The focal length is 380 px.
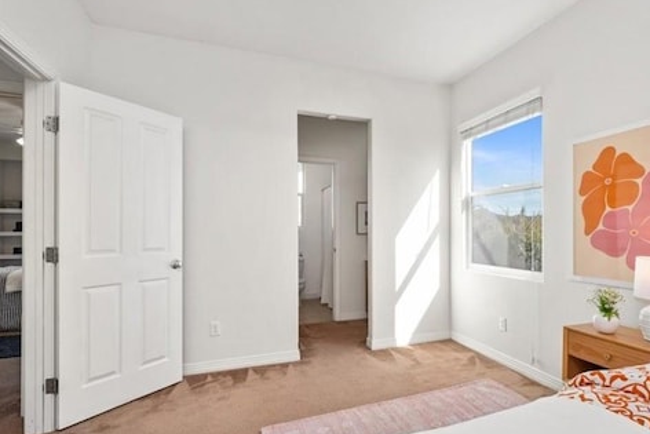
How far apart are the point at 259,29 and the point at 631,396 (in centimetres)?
320

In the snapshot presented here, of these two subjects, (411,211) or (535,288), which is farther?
(411,211)

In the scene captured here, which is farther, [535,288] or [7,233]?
[7,233]

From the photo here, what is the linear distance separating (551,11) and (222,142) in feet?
8.90

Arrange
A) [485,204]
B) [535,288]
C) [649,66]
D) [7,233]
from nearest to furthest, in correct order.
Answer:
[649,66], [535,288], [485,204], [7,233]

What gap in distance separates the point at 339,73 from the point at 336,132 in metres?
1.39

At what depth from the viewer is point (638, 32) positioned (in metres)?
2.11

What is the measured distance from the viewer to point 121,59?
317 centimetres

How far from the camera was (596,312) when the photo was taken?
2.30 meters

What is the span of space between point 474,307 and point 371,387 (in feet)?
4.61

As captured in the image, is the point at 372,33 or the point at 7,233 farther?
the point at 7,233

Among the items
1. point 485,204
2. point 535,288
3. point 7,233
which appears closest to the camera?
point 535,288

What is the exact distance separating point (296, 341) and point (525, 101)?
2818 millimetres

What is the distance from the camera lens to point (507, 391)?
8.29 ft

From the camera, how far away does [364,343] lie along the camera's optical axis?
3.87 metres

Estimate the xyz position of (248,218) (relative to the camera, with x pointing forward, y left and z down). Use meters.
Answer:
(3.39, 0.64, 0.02)

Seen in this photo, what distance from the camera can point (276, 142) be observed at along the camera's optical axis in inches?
137

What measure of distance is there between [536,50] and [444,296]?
2424mm

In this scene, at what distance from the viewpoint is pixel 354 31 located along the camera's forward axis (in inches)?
120

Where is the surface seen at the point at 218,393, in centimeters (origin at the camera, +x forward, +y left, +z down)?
(276, 75, 128)

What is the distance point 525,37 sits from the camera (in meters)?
2.96

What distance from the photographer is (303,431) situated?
2146 mm

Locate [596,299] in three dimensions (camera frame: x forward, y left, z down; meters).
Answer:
(2.21, -1.73, 0.53)
